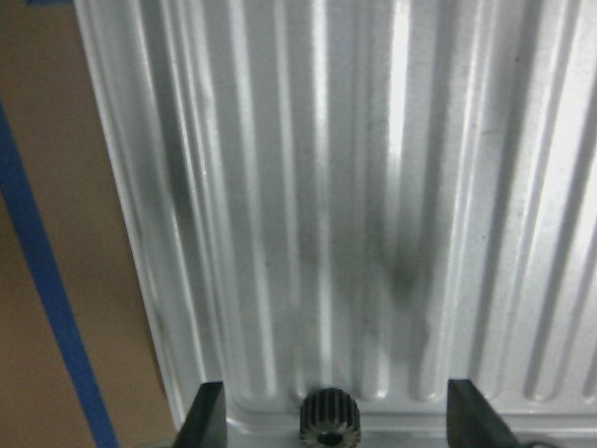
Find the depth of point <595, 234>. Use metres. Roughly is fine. about 0.14 meters
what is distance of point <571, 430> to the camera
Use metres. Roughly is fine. about 0.17 meters
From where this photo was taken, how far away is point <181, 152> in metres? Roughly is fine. about 0.13 meters
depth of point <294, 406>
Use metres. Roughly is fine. about 0.18 meters
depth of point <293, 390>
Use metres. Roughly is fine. about 0.17 meters
